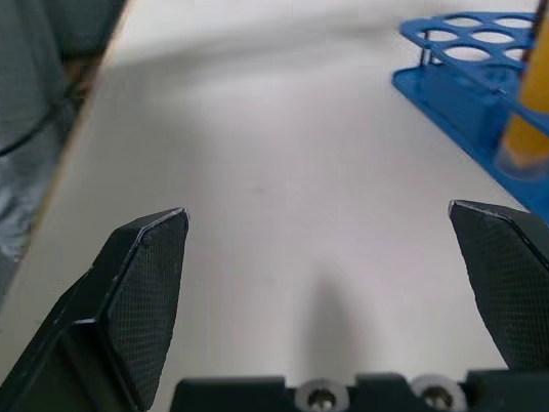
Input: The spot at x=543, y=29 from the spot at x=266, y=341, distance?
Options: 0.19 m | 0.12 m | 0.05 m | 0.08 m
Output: 0.19 m
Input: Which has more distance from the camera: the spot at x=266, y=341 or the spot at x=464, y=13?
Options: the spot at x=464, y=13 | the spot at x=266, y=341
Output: the spot at x=464, y=13
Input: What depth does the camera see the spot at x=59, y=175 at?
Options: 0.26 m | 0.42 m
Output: 0.26 m
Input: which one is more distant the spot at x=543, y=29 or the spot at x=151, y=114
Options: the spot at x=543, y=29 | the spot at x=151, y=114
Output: the spot at x=151, y=114
